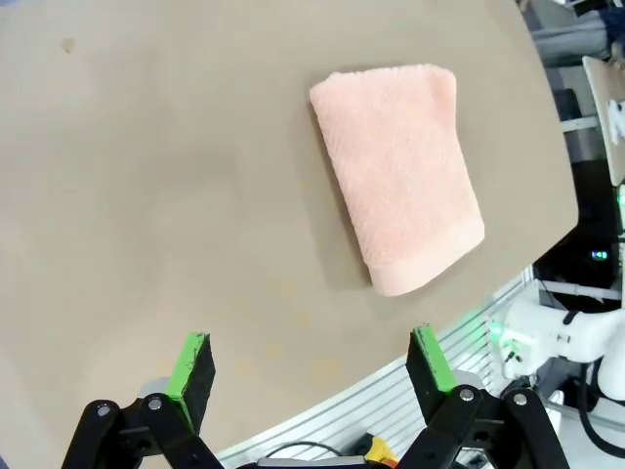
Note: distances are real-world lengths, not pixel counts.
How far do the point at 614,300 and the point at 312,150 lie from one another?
2.029 metres

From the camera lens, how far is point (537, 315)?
70.6cm

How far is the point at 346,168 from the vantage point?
1.234ft

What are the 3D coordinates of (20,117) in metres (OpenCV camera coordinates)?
(-0.302, -0.127, 0.261)

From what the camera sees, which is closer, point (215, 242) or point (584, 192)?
point (215, 242)

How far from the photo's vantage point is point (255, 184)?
0.376 m

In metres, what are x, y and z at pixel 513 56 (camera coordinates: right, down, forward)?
(0.431, -0.394, 0.600)

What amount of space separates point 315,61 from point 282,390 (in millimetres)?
402

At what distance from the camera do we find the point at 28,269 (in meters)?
0.273

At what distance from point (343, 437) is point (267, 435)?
15.6cm

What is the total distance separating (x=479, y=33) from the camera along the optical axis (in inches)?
21.68

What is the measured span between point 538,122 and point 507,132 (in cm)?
14.9

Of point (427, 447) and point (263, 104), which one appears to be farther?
point (263, 104)

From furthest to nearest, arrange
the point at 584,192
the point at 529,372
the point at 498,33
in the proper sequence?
the point at 584,192, the point at 529,372, the point at 498,33

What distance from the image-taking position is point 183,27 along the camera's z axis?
0.333 m

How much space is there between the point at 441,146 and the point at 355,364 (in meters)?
0.303

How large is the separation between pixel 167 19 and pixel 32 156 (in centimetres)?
21.1

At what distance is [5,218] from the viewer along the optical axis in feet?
0.854

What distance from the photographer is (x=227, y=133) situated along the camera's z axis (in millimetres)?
361

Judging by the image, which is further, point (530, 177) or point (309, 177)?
point (530, 177)

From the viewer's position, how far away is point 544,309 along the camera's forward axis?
0.710m

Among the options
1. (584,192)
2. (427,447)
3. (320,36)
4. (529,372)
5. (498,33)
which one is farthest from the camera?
(584,192)

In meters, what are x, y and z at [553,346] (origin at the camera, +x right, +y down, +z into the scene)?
(0.544, 0.239, 0.643)
